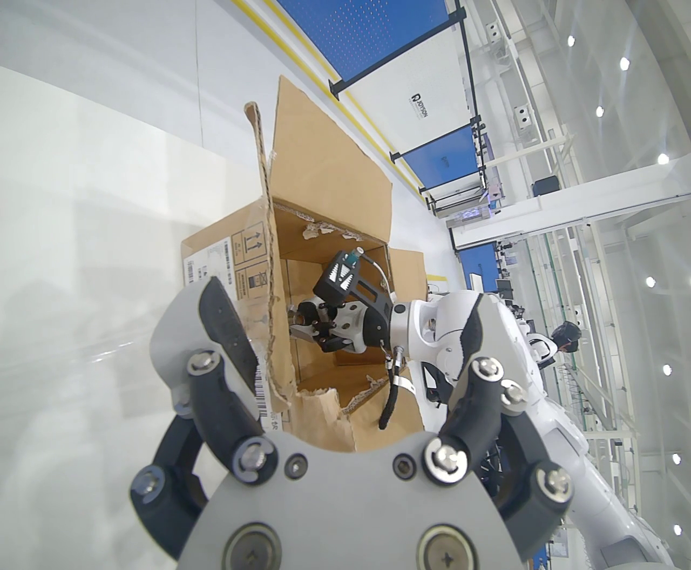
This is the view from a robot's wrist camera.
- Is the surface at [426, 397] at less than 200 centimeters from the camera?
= nope
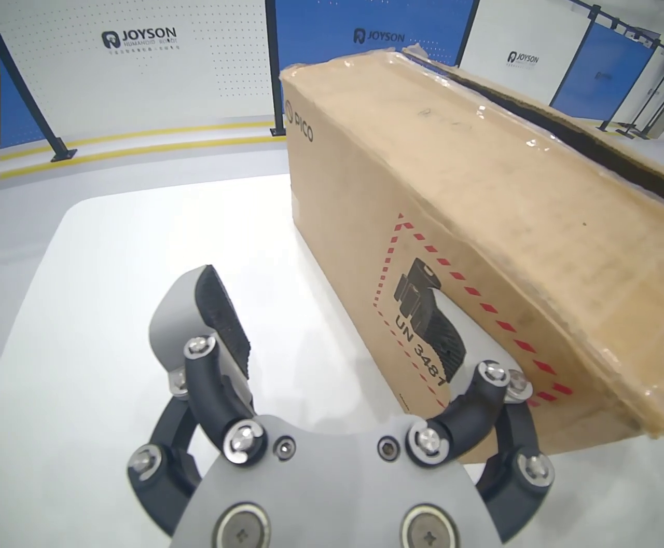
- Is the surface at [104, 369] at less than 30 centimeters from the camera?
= yep
